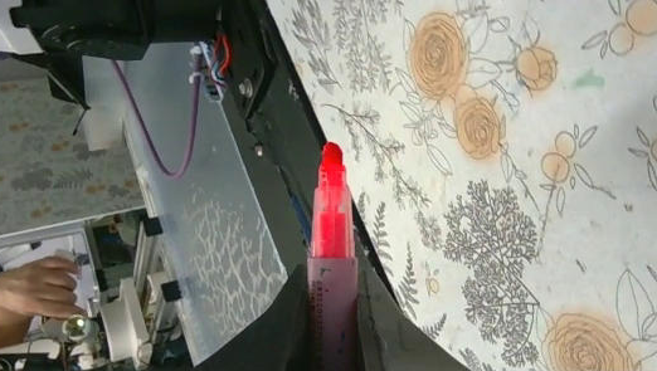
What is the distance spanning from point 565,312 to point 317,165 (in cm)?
19.8

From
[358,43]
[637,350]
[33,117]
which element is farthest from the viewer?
[33,117]

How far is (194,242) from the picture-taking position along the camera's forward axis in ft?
2.219

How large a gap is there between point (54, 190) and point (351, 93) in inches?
84.51

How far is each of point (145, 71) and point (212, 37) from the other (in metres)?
0.331

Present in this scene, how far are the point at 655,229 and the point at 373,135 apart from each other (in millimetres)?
162

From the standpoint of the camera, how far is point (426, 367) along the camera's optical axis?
0.078 m

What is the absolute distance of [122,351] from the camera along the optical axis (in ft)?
3.322

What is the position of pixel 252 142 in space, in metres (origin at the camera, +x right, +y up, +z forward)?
(-0.063, 0.035, 0.455)

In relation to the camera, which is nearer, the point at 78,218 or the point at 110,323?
the point at 110,323

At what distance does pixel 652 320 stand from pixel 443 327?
116 mm

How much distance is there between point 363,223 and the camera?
1.103 feet

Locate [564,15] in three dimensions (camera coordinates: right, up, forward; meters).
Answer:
(0.085, 0.061, 0.195)

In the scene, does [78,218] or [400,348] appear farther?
[78,218]

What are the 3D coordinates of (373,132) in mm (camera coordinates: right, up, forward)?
(25, 30, 309)

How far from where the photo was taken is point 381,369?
0.253 ft

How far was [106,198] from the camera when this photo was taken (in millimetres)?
2243

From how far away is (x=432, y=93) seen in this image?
0.262 metres

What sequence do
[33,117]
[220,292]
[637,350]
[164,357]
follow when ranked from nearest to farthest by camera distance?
[637,350]
[220,292]
[164,357]
[33,117]

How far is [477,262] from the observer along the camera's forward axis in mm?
254

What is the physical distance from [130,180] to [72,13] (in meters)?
2.023

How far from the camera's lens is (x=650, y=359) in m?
0.186

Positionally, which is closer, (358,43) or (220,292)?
(358,43)
